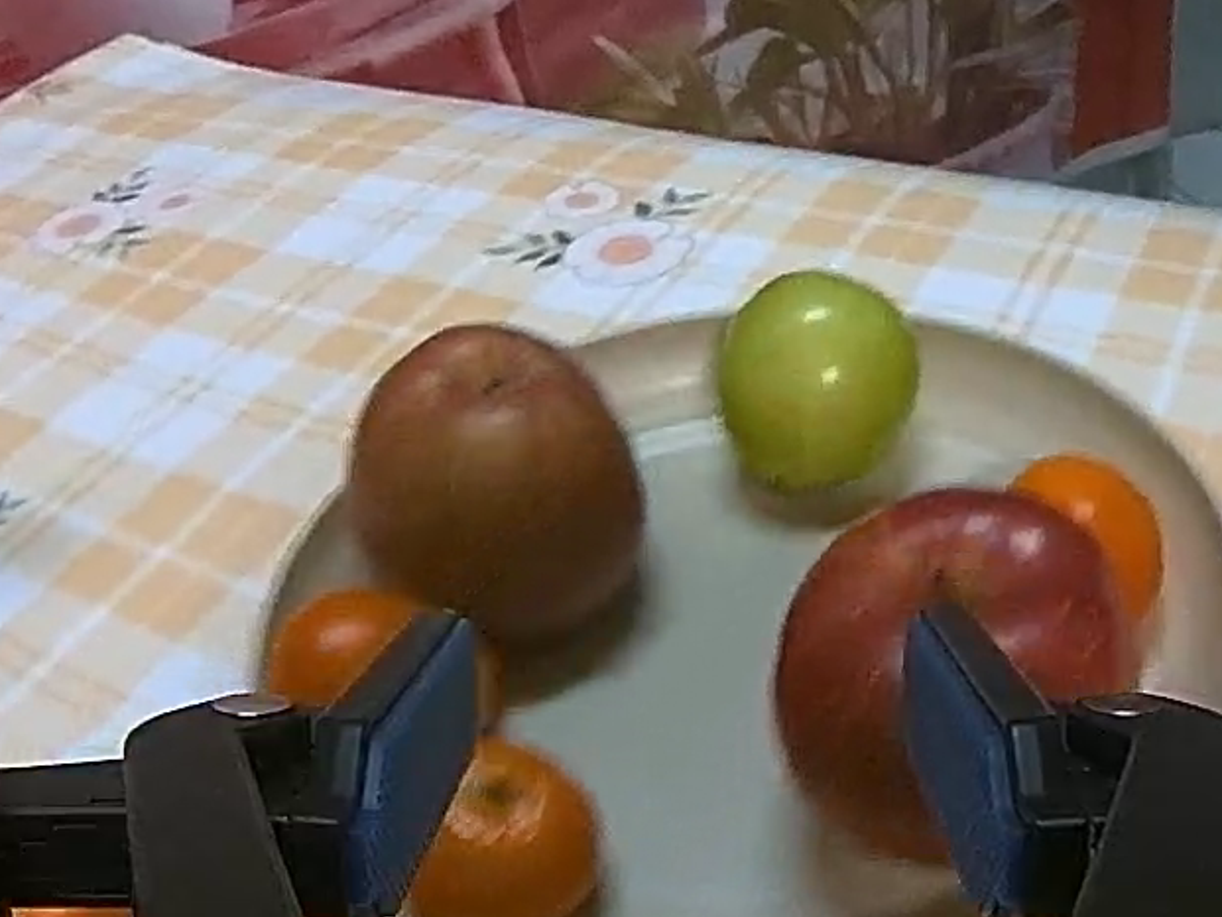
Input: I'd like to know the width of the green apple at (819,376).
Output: 0.047m
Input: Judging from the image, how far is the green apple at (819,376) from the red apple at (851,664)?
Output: 0.103m
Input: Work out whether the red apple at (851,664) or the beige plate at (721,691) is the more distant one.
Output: The beige plate
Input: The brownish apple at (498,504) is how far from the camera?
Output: 0.277m
